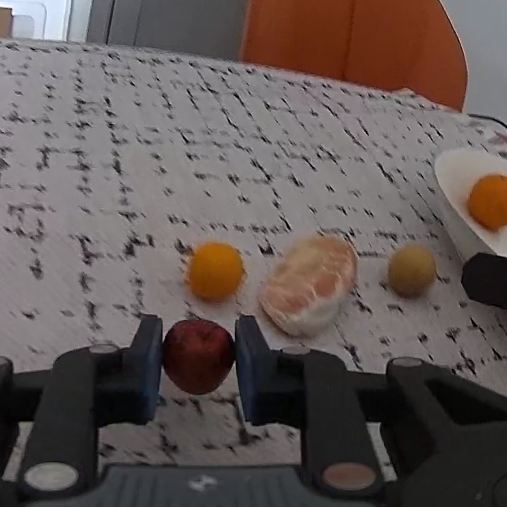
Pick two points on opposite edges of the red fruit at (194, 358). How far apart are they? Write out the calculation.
Actual size ≈ 2.0 cm
Endpoints: (179, 388), (213, 322)
Size in pixels = √((213 − 179)² + (388 − 322)²) = 74 px
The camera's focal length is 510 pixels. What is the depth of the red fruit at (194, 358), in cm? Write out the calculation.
Distance from the camera = focal length × actual size ÷ size in pixels = 510 × 2.0 ÷ 74 = 13.8 cm
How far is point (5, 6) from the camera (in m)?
1.454
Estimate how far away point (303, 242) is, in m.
0.258
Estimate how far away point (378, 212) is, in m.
0.313
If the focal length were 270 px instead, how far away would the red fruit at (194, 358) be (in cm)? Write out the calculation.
Distance from the camera = focal length × actual size ÷ size in pixels = 270 × 2.0 ÷ 74 = 7.3 cm
